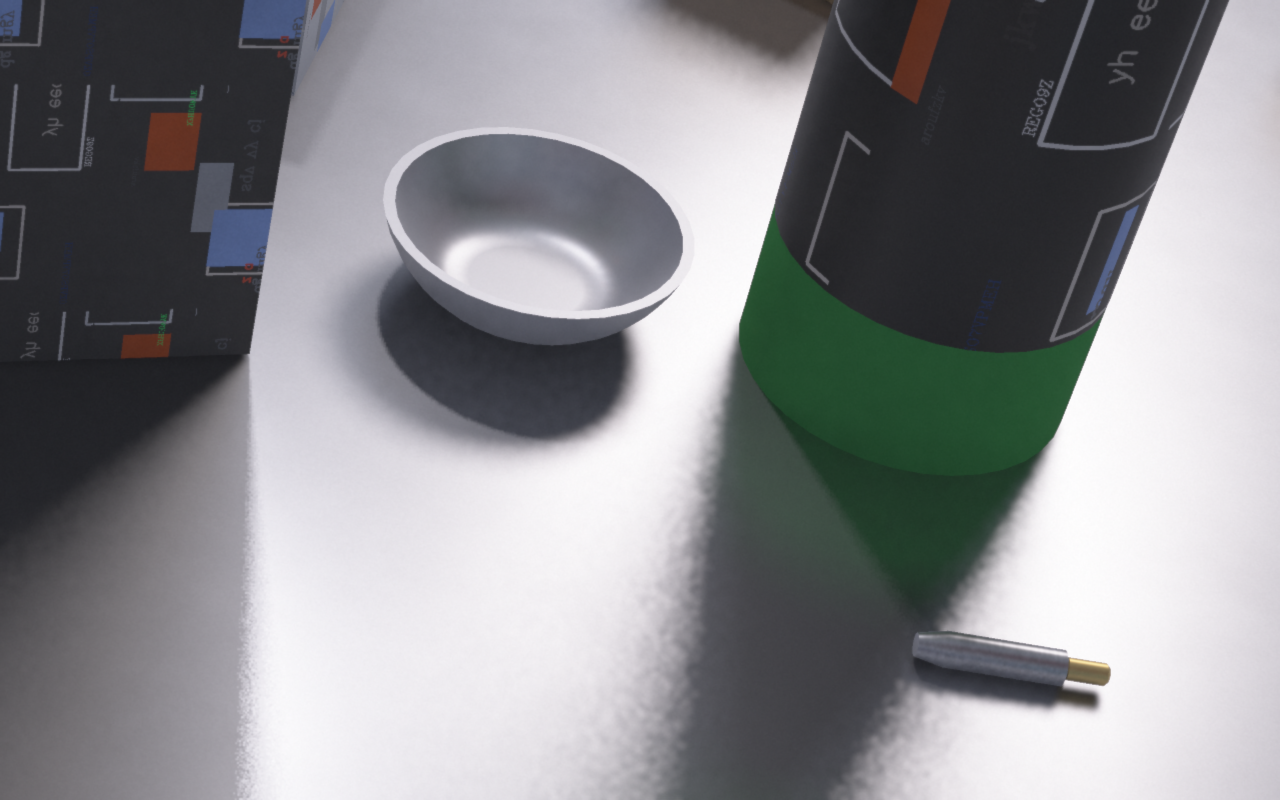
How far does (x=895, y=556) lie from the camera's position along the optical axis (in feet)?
2.229

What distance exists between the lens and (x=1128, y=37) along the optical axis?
2.063ft

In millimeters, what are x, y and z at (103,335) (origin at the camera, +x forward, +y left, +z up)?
(668, 127, 15)

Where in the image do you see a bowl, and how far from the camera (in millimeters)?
(536, 233), 742 millimeters

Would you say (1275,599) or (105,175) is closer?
(105,175)

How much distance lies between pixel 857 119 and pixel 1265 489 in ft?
0.517

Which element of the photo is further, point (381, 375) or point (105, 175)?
point (381, 375)

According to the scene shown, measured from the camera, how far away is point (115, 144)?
2.078ft

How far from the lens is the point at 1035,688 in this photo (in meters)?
0.654

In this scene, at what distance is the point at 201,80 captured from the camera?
0.629 metres

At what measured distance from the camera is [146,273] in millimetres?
660

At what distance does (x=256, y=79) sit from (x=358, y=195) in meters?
0.115

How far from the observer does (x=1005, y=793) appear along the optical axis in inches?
24.61

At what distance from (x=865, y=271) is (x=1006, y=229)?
37 mm

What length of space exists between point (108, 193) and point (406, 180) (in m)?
0.099

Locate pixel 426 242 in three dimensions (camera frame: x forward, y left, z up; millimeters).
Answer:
(723, 55, 40)

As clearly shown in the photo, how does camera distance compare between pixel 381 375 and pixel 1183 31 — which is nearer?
pixel 1183 31

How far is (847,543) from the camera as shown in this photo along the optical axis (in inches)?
26.75
